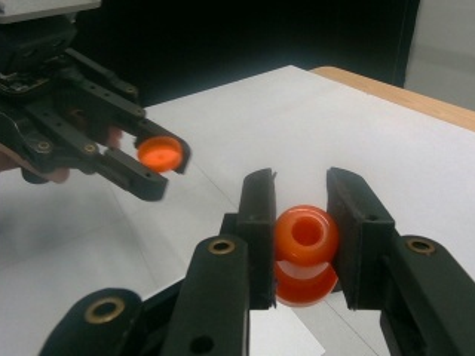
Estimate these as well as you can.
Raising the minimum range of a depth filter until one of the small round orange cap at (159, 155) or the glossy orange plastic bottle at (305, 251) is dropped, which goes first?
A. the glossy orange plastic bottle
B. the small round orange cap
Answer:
A
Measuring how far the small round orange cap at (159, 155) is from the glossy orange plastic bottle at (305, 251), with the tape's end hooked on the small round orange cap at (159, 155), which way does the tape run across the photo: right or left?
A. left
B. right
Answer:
B
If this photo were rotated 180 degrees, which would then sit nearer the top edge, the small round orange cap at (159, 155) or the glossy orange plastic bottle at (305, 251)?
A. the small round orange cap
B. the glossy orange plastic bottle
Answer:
B
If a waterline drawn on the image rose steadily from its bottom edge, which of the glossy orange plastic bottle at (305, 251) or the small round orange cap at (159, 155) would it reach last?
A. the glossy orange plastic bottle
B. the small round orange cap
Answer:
B
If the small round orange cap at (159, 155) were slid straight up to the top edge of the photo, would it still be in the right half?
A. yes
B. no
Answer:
B
